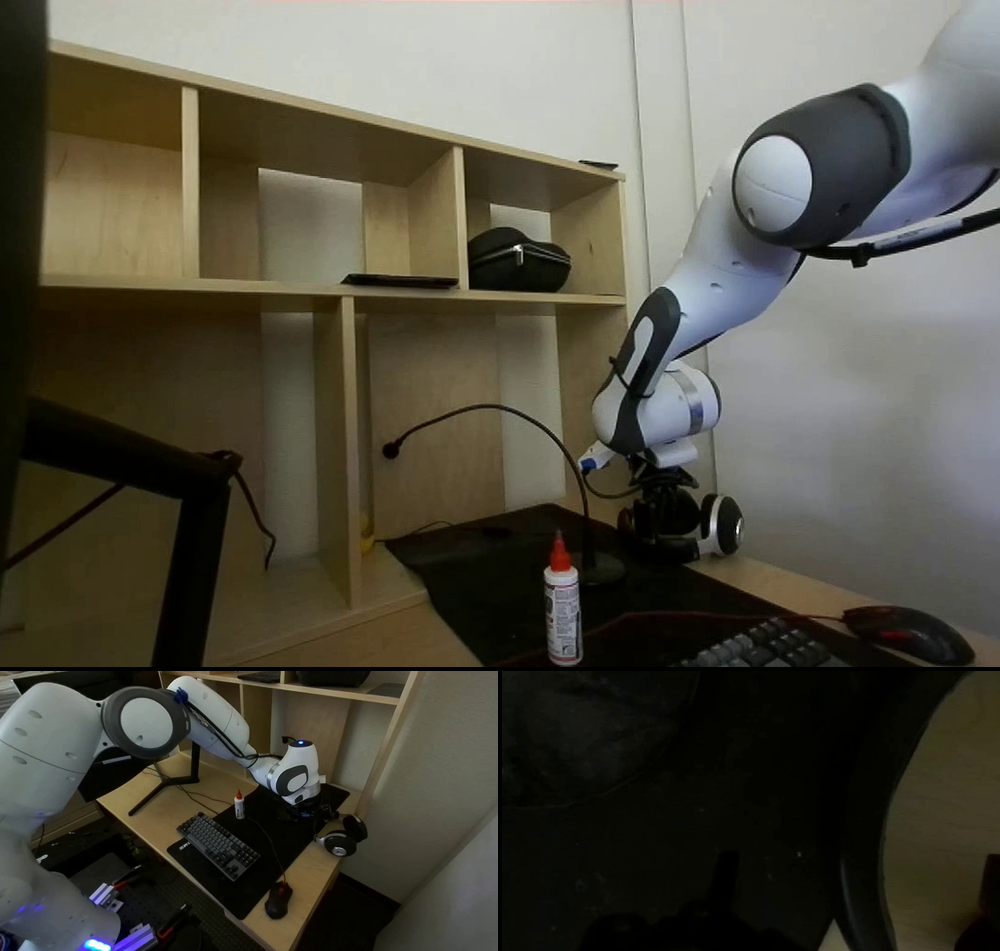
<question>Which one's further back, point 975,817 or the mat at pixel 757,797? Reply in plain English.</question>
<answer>Point 975,817 is the more distant one.</answer>
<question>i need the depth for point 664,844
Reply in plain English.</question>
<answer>18.7 cm, roughly.</answer>
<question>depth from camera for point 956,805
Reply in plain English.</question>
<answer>Roughly 21.5 cm.</answer>
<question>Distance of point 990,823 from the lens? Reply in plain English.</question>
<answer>Roughly 22.2 cm.</answer>
